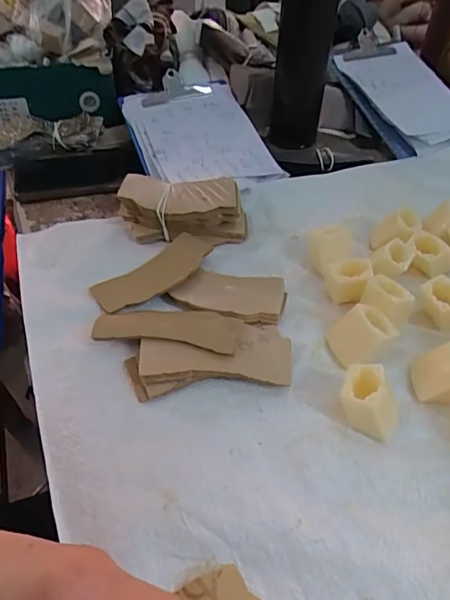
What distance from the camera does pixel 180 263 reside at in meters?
0.412

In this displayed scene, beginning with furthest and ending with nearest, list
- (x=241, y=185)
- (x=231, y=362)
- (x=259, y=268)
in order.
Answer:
(x=241, y=185), (x=259, y=268), (x=231, y=362)

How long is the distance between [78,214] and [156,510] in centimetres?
32.5

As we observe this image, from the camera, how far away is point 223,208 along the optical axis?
0.445 metres

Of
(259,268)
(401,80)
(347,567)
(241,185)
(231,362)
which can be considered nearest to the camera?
(347,567)

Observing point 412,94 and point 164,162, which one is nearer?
point 164,162

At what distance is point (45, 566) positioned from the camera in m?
0.167

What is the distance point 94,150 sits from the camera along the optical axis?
1.898ft

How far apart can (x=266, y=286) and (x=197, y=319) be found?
71 mm

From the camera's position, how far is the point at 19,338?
4.211 ft

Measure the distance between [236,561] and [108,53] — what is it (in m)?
0.573

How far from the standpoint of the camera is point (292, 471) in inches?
11.71

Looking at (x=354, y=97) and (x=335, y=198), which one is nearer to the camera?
(x=335, y=198)

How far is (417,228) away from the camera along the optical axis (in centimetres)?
44.1

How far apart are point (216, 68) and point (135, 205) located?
308 mm

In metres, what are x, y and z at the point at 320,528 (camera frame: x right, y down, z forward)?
(0.057, 0.135, 0.272)

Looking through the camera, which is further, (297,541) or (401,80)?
(401,80)

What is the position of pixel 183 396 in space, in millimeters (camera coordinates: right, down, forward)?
(-30, 70, 335)

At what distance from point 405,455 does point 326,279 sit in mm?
161

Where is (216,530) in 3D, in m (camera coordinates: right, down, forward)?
(-0.005, 0.134, 0.268)

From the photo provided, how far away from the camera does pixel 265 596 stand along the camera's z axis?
0.250 m

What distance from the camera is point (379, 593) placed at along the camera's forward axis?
25.1 centimetres

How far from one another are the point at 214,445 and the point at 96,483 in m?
0.078
